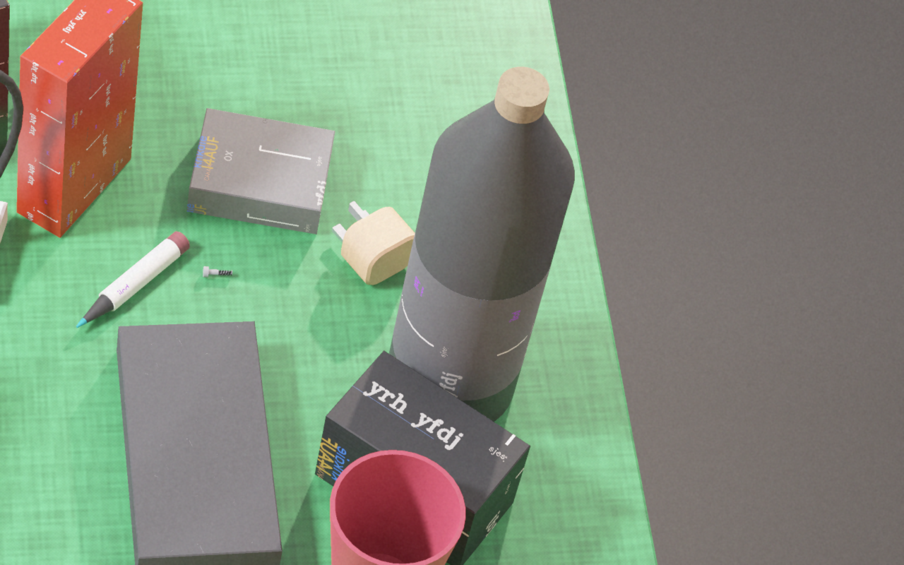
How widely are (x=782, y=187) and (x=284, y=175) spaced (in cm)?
136.6

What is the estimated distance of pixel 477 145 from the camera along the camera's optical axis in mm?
1681

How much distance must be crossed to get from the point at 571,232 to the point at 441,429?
0.823 feet

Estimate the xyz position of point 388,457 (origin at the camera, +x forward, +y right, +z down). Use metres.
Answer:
(1.744, -0.039, 0.107)

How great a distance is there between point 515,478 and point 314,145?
0.986 ft

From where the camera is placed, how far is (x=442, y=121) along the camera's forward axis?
80.05 inches

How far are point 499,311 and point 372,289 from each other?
0.628 ft

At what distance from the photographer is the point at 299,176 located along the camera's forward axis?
1.952 meters

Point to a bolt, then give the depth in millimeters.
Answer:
(215, 272), 1924 millimeters

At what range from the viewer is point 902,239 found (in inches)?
126.24

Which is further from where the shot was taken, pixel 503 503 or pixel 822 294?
pixel 822 294

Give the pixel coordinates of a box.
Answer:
[77, 109]

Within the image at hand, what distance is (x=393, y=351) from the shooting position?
6.133ft

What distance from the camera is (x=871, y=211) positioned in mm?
3223

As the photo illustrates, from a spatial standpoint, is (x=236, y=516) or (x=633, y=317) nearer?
(x=236, y=516)

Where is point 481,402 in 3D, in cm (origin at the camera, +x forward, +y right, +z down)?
(185.7, 1.9, 7.8)

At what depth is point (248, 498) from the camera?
179.7cm

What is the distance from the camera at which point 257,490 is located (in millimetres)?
1801

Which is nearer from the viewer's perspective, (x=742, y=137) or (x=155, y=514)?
(x=155, y=514)
